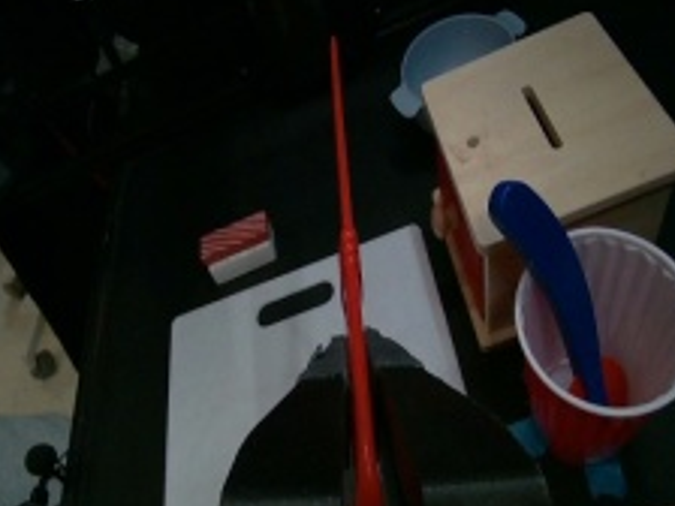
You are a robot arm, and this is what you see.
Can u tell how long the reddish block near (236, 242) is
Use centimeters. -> 7.6
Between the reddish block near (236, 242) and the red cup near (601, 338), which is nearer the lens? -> red cup
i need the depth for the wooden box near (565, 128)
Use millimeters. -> 344
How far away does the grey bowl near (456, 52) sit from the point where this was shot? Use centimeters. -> 53.7
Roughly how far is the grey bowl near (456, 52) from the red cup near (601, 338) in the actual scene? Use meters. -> 0.312
